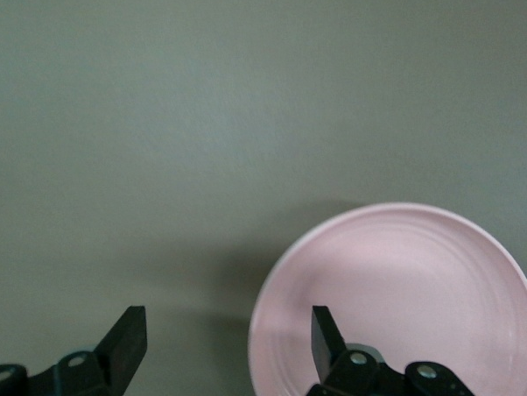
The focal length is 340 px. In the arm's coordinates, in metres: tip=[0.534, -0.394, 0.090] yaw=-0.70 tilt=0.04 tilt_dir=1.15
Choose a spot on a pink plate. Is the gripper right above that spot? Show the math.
Pink plate: pixel (417, 286)
Going straight down, the gripper lands at: (237, 264)
Offset right in the image ≈ 0.133 m
Offset up in the image ≈ -0.015 m
Image right, in the arm's axes = (cos(yaw), sin(yaw)) = (cos(-0.70), sin(-0.70)) = (0.765, -0.644)
Image up, in the arm's axes = (-sin(yaw), cos(yaw)) = (0.644, 0.765)
Move = offset right × image right + offset up × image up = 0.133 × (0.765, -0.644) + (-0.015) × (0.644, 0.765) = (0.092, -0.097) m
New position = tip + move = (0.534, -0.394) + (0.092, -0.097) = (0.626, -0.491) m
Distance to move = √(0.092² + (-0.097)²) = 0.134 m
Lined up (within 0.02 m)? 0.134 ≥ 0.02, so no
